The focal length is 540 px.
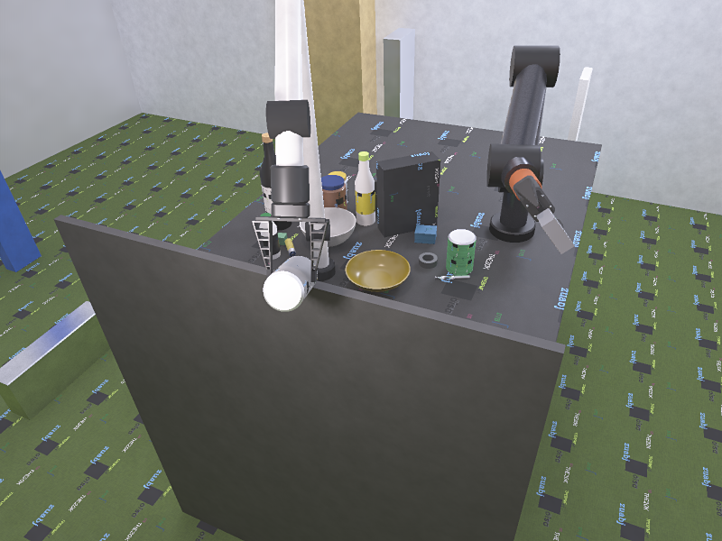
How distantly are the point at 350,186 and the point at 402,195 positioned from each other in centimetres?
38.0

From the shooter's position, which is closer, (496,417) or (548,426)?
(496,417)

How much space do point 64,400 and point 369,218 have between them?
1.613m

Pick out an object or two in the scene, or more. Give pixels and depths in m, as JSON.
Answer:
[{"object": "can", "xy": [460, 252], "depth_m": 1.441}, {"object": "box", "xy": [407, 193], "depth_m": 1.593}]

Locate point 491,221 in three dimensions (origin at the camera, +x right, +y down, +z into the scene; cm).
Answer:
(39.4, -14.9, 164.7)

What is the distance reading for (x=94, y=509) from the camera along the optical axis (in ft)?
6.336

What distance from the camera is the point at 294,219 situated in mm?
879

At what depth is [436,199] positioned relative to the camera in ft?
5.380

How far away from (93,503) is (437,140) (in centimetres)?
188.1

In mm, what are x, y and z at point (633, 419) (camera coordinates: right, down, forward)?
(1076, 590, 2154)

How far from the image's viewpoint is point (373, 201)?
5.504 feet

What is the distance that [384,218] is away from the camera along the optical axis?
63.72 inches

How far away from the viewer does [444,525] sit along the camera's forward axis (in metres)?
1.237

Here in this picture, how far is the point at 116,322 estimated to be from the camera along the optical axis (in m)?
1.332

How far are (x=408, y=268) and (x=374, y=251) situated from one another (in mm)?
120

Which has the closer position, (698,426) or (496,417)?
(496,417)

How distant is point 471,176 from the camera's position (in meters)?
1.955

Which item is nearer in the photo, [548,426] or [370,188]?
[370,188]
